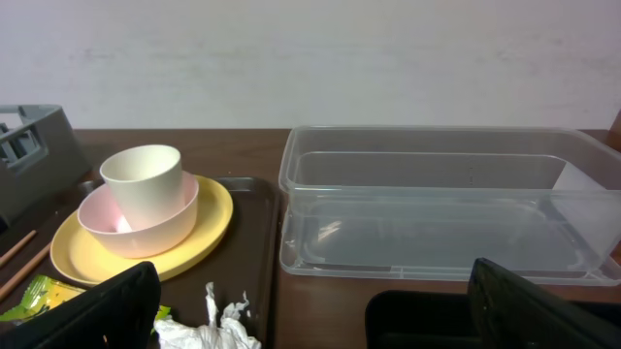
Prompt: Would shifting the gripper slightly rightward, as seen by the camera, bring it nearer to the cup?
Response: no

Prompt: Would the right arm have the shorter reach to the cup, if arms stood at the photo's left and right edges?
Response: no

